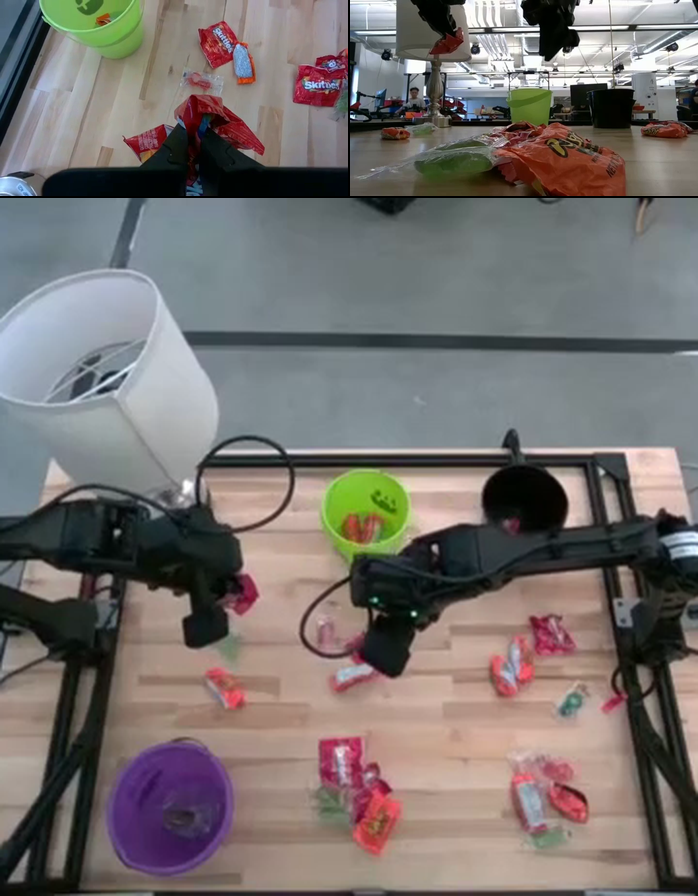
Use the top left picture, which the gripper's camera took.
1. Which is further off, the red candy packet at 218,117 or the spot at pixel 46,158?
The spot at pixel 46,158 is further away.
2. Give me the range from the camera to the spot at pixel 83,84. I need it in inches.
Somewhere near 13.5 inches.
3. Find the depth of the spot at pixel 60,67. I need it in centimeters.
It's roughly 35.2 centimeters from the lens.
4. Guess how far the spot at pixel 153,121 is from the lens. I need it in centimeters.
About 32.0 centimeters.
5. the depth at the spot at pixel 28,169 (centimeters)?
Depth: 30.9 centimeters.
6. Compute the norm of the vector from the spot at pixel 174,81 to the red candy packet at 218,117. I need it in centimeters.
Around 23.7 centimeters, point to point.
